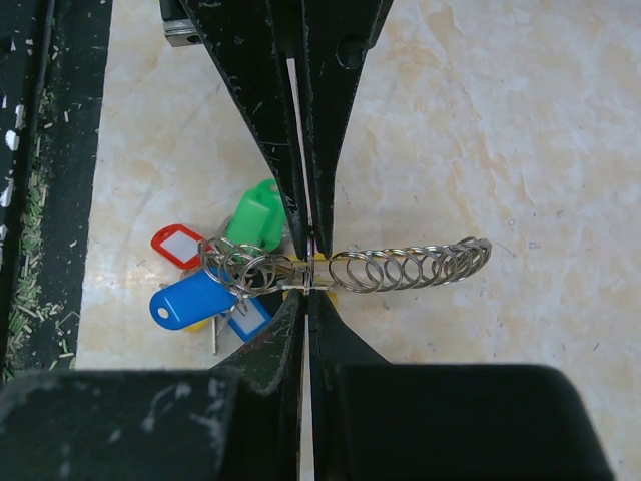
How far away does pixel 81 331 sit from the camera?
220 mm

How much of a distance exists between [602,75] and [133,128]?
38.8cm

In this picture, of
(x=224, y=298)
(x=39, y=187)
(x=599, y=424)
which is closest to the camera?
(x=224, y=298)

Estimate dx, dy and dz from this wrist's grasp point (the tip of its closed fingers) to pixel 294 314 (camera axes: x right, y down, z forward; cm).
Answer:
(-0.4, 0.0, -3.6)

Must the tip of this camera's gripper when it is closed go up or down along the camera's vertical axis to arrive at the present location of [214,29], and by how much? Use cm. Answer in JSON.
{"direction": "up", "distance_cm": 6.9}

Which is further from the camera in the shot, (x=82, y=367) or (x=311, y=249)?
(x=82, y=367)

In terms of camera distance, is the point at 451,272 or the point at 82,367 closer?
the point at 451,272

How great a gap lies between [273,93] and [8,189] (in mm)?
205

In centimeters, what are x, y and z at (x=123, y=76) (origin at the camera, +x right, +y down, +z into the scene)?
(-12.6, -10.7, 24.9)

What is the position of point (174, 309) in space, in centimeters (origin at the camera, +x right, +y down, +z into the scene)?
(-6.9, 3.1, 18.6)

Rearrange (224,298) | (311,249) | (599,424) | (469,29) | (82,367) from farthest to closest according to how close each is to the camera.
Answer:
(469,29) > (599,424) > (82,367) > (224,298) > (311,249)

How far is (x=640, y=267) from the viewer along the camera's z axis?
31.9 centimetres

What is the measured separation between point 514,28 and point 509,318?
24.2 cm

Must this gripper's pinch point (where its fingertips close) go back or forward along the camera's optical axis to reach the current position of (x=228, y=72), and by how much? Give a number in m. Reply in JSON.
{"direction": "back", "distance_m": 0.052}

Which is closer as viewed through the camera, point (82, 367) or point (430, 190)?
point (82, 367)

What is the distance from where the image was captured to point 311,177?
0.412ft

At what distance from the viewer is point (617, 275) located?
0.313 meters

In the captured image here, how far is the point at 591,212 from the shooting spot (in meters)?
0.316

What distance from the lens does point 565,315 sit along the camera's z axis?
0.969ft

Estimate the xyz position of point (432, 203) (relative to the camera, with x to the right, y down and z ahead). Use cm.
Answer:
(8.1, -2.9, 28.4)

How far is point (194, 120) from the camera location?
0.837 feet

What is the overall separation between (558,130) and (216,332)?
31.1cm

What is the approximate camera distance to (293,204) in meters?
0.131

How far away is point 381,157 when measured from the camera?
0.281m

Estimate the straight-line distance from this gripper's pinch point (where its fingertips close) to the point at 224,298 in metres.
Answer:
0.053

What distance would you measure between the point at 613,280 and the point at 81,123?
1.342 ft

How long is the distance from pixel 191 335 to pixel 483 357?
19.7 cm
